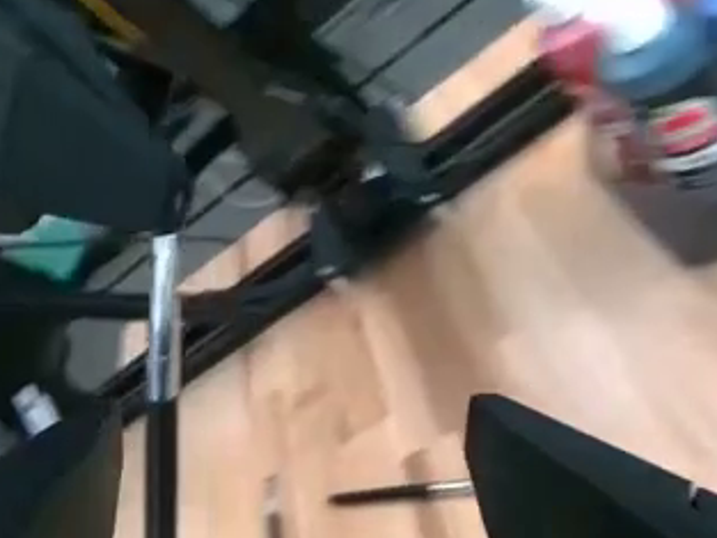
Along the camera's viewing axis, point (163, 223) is 137 millimetres out.
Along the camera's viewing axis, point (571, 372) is 467 millimetres out.
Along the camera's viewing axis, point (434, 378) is 531 millimetres out.
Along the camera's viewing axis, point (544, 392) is 468 millimetres out.
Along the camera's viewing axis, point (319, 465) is 542 millimetres out.
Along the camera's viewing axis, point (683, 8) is 377 millimetres out.
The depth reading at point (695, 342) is 432 millimetres.
